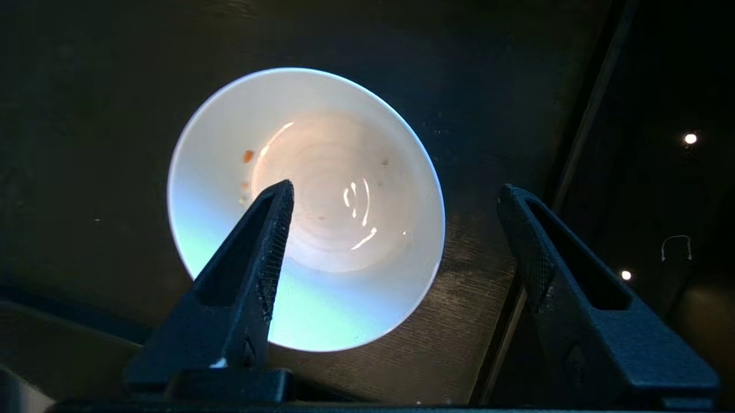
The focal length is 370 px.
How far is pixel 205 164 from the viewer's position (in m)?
0.176

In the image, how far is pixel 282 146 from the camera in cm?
19.5

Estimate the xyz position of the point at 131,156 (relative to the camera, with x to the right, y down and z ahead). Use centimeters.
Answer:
(-14.5, -3.3, 22.5)

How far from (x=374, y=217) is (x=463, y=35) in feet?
0.314

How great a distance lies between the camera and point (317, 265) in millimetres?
209

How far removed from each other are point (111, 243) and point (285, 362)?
0.461ft

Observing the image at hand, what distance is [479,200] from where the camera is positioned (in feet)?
0.600

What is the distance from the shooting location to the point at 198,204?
0.175 metres

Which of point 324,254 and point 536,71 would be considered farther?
point 324,254

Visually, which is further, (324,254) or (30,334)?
(30,334)

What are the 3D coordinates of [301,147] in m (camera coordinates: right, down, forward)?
(-0.035, -0.033, 0.194)

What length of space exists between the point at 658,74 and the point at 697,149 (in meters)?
0.039

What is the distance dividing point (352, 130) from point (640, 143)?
13.5cm

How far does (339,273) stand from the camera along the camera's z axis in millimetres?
207

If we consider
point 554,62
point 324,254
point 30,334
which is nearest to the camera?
point 554,62

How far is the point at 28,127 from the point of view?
238mm

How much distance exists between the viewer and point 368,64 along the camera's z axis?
7.04 inches

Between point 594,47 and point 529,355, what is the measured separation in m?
0.156

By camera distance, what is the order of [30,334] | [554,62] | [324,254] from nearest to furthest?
[554,62], [324,254], [30,334]

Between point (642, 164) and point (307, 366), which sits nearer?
point (642, 164)

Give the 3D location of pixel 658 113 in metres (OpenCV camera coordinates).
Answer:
(0.130, -0.044, 0.164)

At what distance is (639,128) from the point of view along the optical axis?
167 mm

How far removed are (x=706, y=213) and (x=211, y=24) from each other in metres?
0.259
